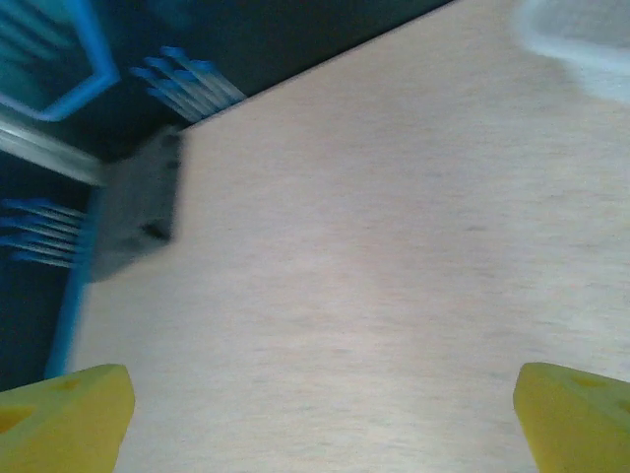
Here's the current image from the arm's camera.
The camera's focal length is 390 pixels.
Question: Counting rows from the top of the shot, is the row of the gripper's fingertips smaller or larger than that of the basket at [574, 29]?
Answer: larger

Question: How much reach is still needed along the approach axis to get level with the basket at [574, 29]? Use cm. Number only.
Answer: 27.0

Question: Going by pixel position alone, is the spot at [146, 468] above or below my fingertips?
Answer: below

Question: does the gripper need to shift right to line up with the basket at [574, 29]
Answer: yes

